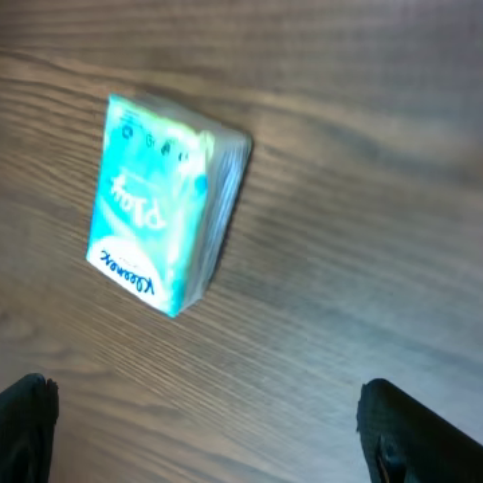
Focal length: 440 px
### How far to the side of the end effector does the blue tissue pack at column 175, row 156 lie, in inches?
left: 0.6

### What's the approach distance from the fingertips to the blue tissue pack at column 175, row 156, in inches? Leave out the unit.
3.0

